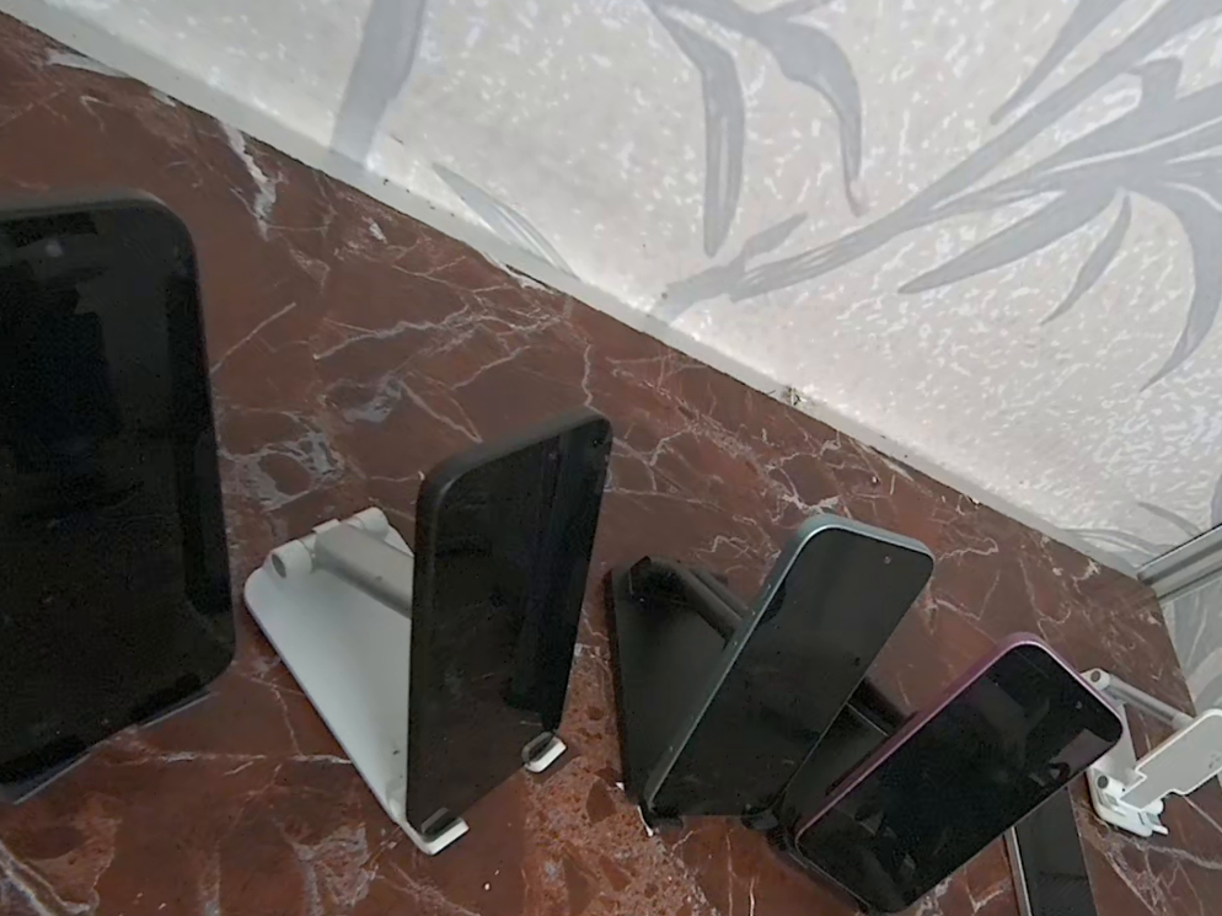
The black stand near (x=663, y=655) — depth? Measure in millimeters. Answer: That's 415 mm.
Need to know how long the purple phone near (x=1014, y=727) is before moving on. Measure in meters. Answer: 0.15 m end to end.
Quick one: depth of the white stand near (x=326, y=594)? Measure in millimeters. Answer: That's 314 mm.
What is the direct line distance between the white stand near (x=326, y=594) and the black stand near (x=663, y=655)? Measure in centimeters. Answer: Just about 16 cm.
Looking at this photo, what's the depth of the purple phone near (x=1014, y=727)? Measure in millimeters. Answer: 359 mm from the camera.
